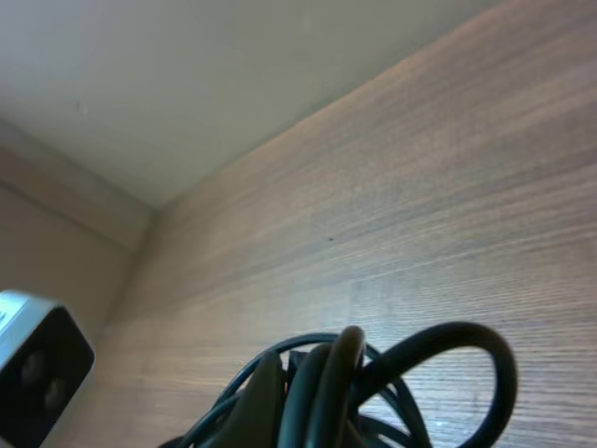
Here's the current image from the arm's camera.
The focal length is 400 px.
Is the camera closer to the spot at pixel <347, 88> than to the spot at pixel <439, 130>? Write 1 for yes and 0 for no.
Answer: 0
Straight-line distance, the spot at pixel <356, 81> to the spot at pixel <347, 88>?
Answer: 0.6 in
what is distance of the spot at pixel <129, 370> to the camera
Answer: 23.0 in
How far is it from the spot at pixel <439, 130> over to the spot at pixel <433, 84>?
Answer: 2.7 in
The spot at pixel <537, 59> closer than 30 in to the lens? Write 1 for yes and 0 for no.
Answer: 1
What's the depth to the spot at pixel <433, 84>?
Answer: 16.1 in
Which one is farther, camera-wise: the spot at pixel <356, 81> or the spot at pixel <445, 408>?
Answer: the spot at pixel <356, 81>
